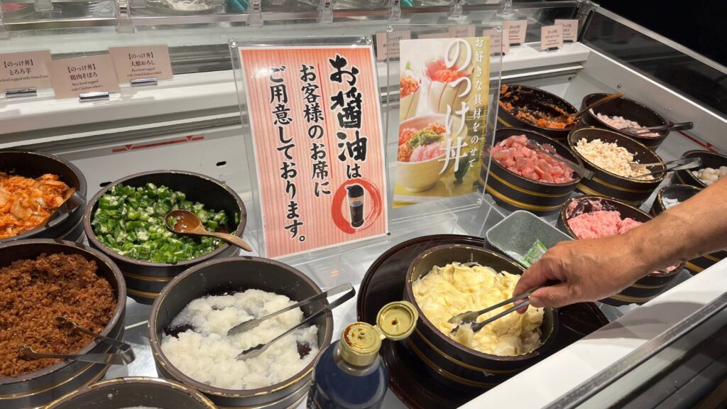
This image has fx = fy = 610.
* **closer to camera (the metal tongs located at column 302, row 323 vs the clear acrylic sign holder located at column 312, row 259):** The metal tongs.
* **the bowl of scrambled egg located at column 466, row 292 depth estimate:** 0.833 metres.
* **the black bowl located at column 236, row 283 range from camera:** 0.797 metres.
